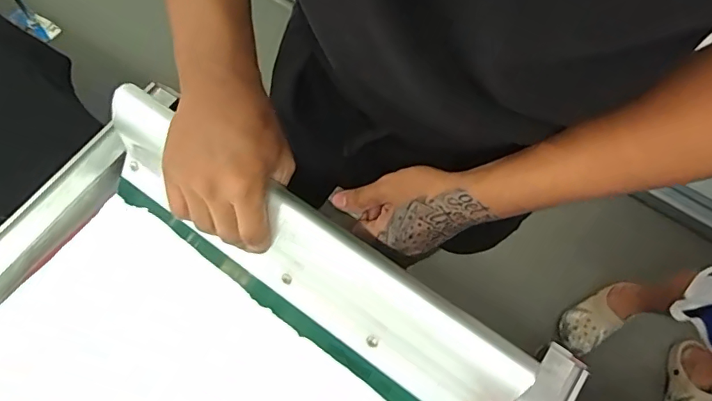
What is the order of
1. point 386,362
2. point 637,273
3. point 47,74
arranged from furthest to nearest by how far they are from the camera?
point 637,273 → point 47,74 → point 386,362

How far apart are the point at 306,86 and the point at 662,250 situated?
1188 millimetres

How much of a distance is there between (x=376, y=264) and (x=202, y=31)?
21.5 centimetres

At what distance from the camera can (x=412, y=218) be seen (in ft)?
1.33

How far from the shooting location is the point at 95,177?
471mm

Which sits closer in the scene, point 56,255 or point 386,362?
point 386,362

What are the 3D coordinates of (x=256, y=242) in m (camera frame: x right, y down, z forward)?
(-0.078, 0.033, 0.362)

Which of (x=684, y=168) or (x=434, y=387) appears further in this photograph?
(x=434, y=387)

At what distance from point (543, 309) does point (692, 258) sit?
1.262 feet

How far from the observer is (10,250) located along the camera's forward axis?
437 mm

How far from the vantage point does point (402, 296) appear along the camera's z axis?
356mm

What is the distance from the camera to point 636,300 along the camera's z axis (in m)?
1.21

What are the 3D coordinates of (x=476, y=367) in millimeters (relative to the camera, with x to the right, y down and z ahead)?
(89, 124, 339)

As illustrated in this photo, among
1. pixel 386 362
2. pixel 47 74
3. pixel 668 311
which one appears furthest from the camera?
pixel 668 311

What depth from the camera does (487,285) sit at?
1380 mm

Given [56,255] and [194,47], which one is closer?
[194,47]

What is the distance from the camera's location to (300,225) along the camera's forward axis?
36.7 centimetres

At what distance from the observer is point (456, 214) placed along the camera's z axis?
0.40 m

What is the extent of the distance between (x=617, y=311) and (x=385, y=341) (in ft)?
3.52

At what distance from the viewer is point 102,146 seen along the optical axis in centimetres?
48.2

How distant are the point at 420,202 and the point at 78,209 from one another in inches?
13.61

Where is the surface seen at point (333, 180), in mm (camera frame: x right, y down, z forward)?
(-23, -20, 473)

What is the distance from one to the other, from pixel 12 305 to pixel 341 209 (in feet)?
1.09
